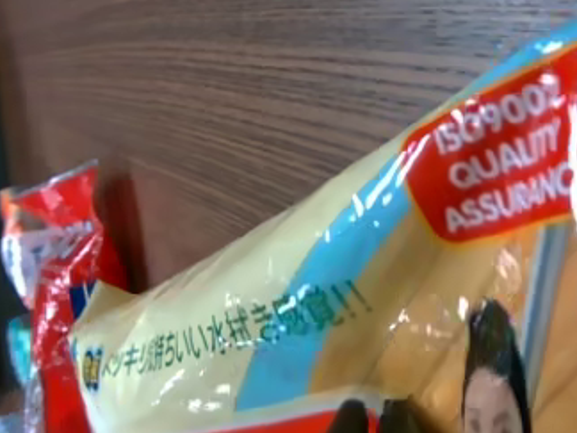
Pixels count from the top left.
1. I'd like the distance from the camera to the packet at (342,305).
Close to 9.5 cm.
2. Which would the camera see as farther away: point (162,318) or point (544,214)?
I'd go with point (162,318).
3. If you measured from the camera, would point (380,109) or point (216,65) be closer?
The nearer one is point (380,109).
4. Which sits in front relative to the camera, point (536,330) or point (171,29)?
That's point (536,330).
5. Q: distance between point (298,164) and the packet at (342,305)?
Around 4.8 cm.
6. Between point (536,330) and point (380,109), what's the distance?
Looks like 5.3 cm.
7. How far from the camera would you say point (298,164) is?
About 13.5 cm.
